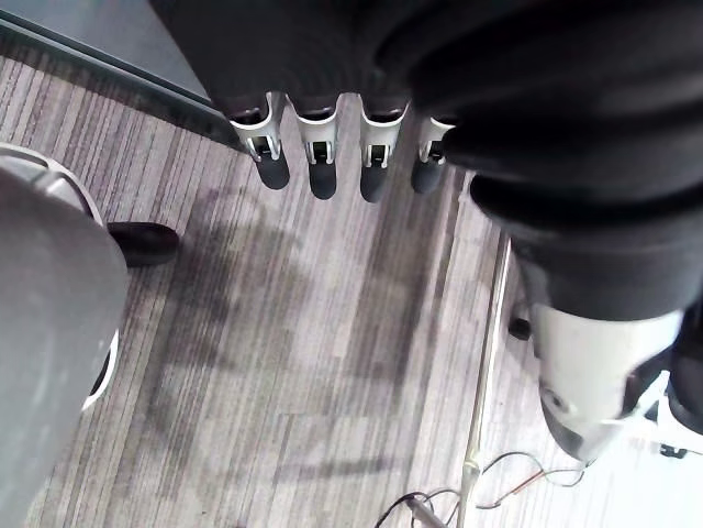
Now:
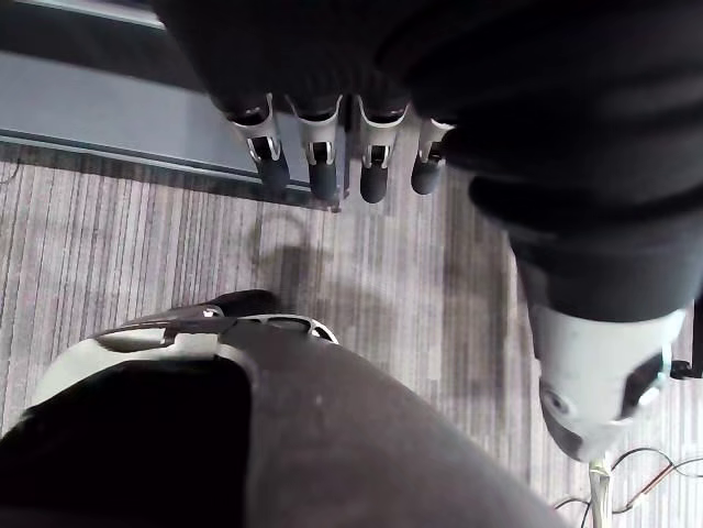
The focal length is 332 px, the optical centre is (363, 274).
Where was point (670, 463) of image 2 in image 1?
[541, 470]
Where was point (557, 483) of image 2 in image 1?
[436, 472]
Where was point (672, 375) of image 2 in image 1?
hidden
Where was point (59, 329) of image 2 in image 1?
out of view
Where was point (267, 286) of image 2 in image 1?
[170, 223]
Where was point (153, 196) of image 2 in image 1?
[45, 88]
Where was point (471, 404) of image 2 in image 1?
[370, 385]
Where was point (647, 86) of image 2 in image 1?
on the gripper
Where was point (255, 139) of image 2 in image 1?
on the gripper
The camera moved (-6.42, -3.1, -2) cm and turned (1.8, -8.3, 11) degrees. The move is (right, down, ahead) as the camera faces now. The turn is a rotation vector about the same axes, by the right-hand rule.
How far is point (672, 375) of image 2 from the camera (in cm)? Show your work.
In image 1: hidden, so can't triangulate
Depth by eye: about 80.9 cm
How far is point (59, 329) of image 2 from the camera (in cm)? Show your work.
In image 1: out of view, so can't triangulate
Depth by eye: about 46.5 cm
